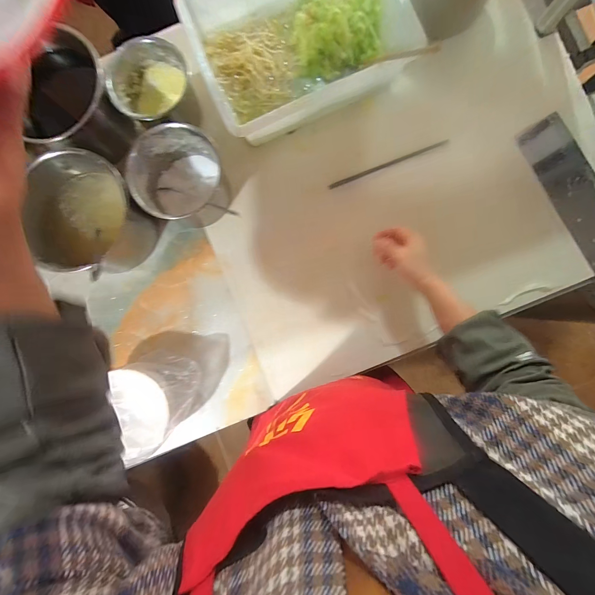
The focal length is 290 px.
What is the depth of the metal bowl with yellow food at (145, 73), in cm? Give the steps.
Opposite edges: (147, 36), (147, 121)
Physical size ≈ 15.9 cm
Apparent size = 121 − 36 = 85 px
Distance = focal length × physical size / apparent size = 290 × 15.9 / 85 = 54.2 cm
